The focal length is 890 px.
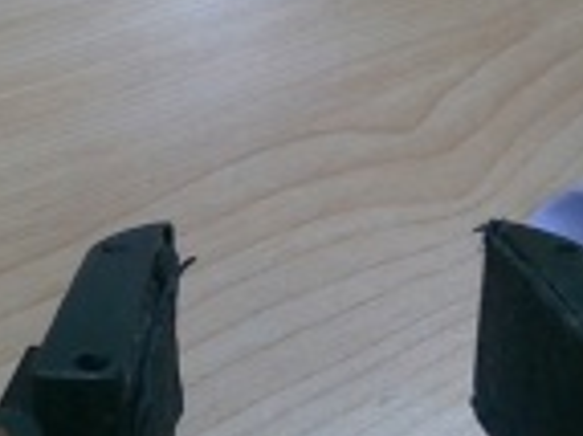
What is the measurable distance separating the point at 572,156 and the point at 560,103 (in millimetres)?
20

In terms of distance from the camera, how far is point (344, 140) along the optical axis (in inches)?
9.19

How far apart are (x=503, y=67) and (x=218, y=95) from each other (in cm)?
8.3

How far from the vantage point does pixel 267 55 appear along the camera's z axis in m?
0.25

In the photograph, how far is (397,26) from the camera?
0.27 meters

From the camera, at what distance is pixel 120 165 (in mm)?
219

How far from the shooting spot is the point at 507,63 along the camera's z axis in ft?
0.85

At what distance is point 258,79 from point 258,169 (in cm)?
3.3

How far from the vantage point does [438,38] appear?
26.4 centimetres

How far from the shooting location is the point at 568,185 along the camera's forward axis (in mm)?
232

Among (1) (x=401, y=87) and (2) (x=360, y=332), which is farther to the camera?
(1) (x=401, y=87)

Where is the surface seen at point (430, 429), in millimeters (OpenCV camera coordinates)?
(28, 44, 184)

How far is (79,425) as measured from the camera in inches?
2.87

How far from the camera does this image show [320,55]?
25.4 cm

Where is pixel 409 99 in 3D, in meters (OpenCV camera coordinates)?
(0.032, -0.032, 0.246)

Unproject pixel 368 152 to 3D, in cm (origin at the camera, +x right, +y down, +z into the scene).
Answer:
(2.0, -1.7, 23.2)

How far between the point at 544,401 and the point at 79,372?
0.04m

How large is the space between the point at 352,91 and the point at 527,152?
0.05 metres

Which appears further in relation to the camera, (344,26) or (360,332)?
(344,26)
